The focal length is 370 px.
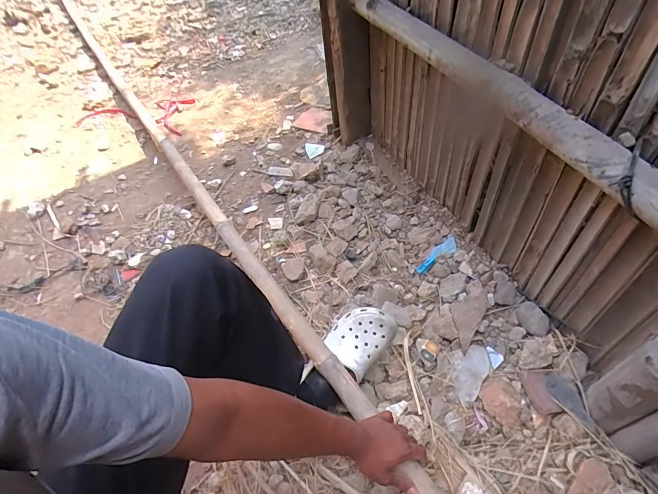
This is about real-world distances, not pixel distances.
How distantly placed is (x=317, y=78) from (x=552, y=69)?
3.206 ft

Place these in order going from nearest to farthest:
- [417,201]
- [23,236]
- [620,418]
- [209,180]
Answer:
1. [620,418]
2. [417,201]
3. [209,180]
4. [23,236]

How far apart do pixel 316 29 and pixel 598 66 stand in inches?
52.95

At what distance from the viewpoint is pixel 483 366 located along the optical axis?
74.8 centimetres

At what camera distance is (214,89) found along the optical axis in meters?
1.410

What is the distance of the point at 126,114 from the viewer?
4.436ft

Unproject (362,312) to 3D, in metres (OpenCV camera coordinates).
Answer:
(0.068, 0.132, 0.749)

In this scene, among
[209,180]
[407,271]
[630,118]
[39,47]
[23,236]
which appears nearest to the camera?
[630,118]

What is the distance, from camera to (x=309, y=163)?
3.792ft

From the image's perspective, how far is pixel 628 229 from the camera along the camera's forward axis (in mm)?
558

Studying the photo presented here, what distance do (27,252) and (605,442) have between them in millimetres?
1728

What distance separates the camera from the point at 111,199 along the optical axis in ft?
3.947

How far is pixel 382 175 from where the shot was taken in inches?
42.96

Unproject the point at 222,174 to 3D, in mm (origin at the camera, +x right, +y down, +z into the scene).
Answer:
(-337, -229, 1184)

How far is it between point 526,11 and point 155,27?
1623 millimetres

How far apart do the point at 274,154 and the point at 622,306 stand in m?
0.978

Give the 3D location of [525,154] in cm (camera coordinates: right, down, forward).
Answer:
(35.3, -16.5, 66.9)

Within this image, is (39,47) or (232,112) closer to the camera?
(232,112)

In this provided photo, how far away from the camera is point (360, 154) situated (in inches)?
45.50

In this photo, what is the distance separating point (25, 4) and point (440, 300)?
239.5cm

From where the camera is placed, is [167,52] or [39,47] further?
[39,47]

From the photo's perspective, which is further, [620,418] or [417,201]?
[417,201]

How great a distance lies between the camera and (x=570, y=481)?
61.1cm
